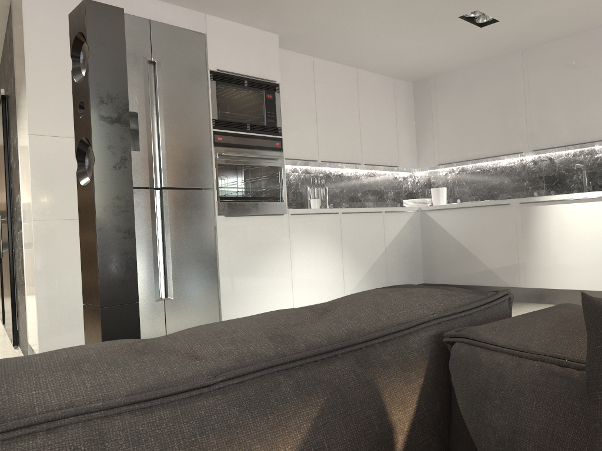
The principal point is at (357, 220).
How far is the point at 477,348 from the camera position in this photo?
2.12ft

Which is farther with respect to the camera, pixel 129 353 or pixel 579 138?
pixel 579 138

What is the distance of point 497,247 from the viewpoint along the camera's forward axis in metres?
5.09

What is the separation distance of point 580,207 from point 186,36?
138 inches

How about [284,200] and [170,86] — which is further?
[284,200]

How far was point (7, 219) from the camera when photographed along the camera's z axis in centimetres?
417

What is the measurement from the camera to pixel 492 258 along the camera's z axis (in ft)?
16.8

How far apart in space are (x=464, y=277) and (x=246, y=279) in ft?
7.76

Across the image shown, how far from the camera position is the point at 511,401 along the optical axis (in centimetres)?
57

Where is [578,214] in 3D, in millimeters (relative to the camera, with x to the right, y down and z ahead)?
(1930, -55, 4532)

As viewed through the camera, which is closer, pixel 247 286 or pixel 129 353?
pixel 129 353

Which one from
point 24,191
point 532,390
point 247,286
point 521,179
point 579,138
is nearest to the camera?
point 532,390

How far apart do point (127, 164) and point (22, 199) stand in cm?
307

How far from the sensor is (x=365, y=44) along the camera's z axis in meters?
4.80

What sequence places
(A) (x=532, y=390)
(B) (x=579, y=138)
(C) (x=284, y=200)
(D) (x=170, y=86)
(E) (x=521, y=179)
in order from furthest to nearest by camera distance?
(E) (x=521, y=179), (B) (x=579, y=138), (C) (x=284, y=200), (D) (x=170, y=86), (A) (x=532, y=390)

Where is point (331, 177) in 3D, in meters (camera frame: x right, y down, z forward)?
(-0.28, -0.46, 5.60)

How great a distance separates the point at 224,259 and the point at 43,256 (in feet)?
4.01

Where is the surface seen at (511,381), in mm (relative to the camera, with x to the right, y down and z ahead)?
(172, 182, 580)

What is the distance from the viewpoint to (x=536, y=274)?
481cm

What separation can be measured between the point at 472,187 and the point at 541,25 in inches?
78.9

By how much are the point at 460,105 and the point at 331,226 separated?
7.07 ft

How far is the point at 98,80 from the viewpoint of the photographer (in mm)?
980

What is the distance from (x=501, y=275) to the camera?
5.06 m
